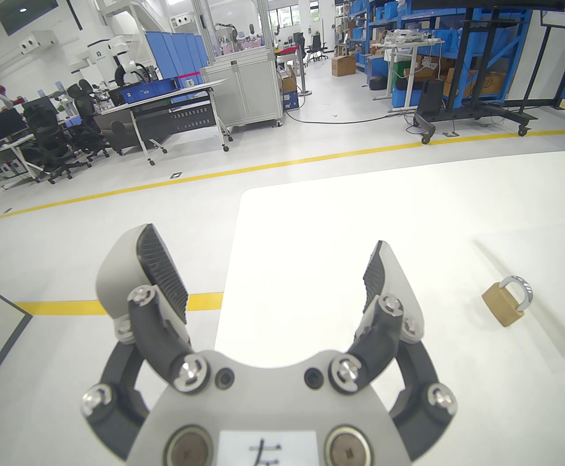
Q1. Compared with pixel (318, 75), is pixel (103, 90) closer to the camera?
1. No 2. Yes
A1. 2

Q2. I want to know how far pixel (393, 67) is from the camera.
1. 4.8 m 2. 3.0 m
A2. 2

Q3. Find the depth of pixel (366, 73).
1. 21.4 m 2. 10.2 m 3. 2.3 m 4. 4.9 m
A3. 4

Q4. Estimate how far from the lens pixel (66, 202) is.
1. 4.1 m 2. 2.5 m 3. 1.5 m
A4. 2

Q5. How far is pixel (470, 163) from where the picture was taken?
1. 1.9 m 2. 0.9 m 3. 0.5 m 4. 0.2 m
A5. 3

Q6. Find the real distance, not the image one, between pixel (66, 202) and pixel (103, 90).
1. 2.0 m 2. 0.9 m 3. 0.4 m 4. 4.1 m
A6. 1

Q7. How far is pixel (421, 117) from me, looking through this camera?
1. 2.0 m 2. 4.8 m 3. 3.1 m 4. 1.3 m
A7. 1

